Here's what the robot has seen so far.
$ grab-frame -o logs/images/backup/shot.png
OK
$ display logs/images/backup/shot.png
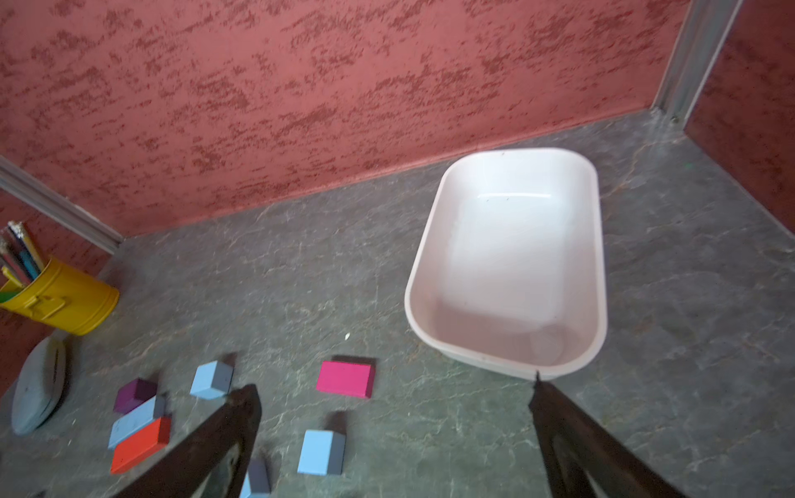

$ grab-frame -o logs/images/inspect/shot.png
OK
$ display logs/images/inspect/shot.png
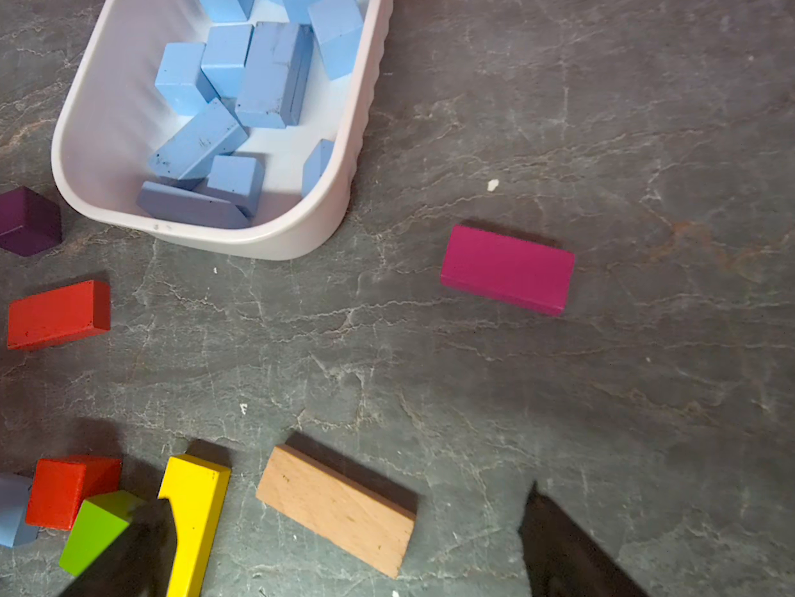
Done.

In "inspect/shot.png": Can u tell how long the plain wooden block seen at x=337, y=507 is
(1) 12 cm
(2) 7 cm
2
